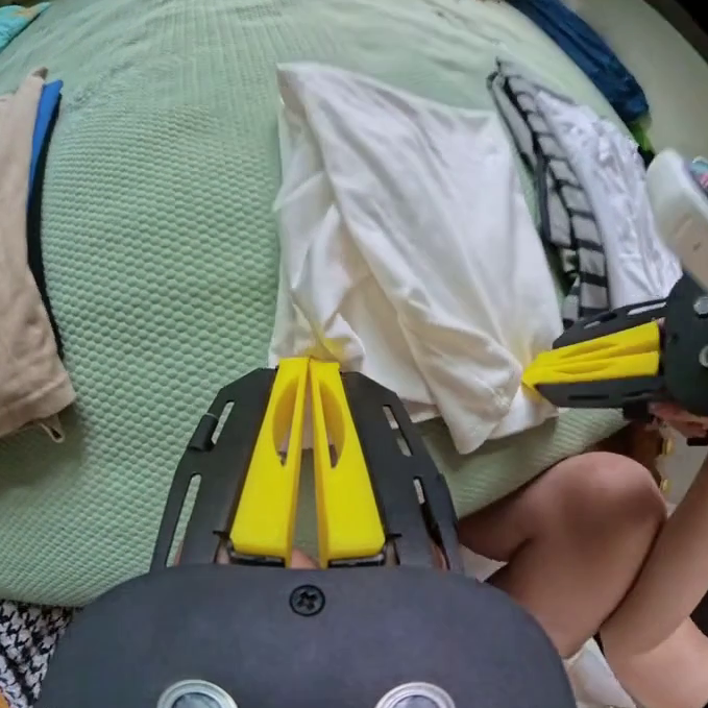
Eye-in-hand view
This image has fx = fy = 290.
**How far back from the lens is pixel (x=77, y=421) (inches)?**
around 6.7 in

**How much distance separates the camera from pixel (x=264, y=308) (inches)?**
around 8.7 in

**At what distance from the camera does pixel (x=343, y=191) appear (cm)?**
around 20.4 cm

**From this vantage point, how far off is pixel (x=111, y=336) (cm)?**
around 18.1 cm

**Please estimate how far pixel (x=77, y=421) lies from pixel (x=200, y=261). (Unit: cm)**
around 17.3 cm

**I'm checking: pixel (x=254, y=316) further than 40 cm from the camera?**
no

